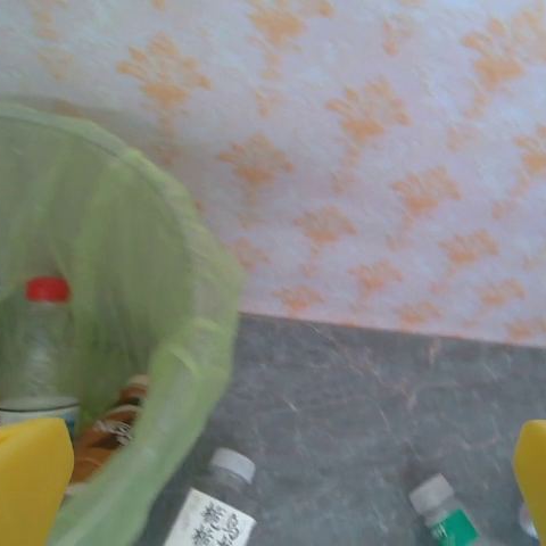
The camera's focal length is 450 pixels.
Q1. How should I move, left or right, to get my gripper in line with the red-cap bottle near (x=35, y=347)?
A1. Left

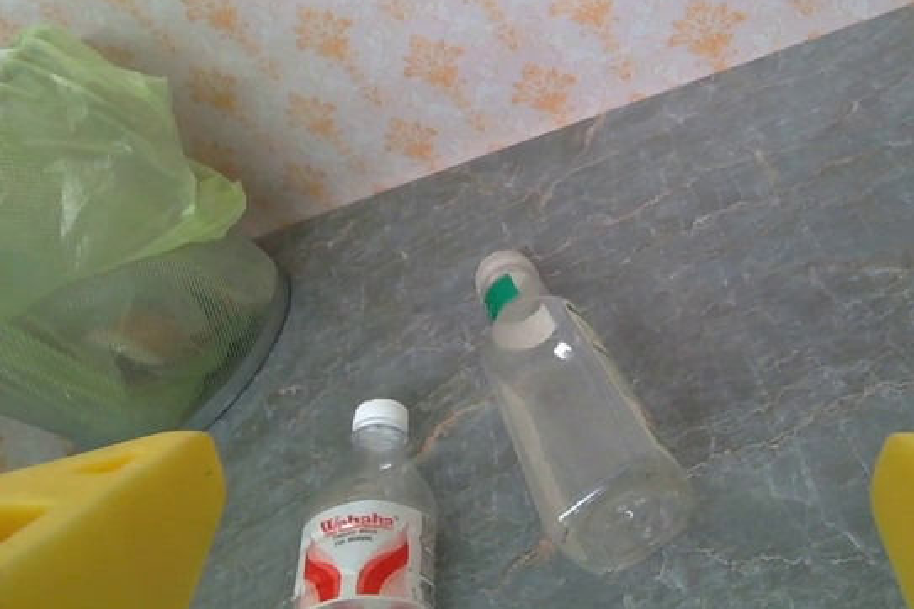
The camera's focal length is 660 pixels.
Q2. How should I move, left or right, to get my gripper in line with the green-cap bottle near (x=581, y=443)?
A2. Right

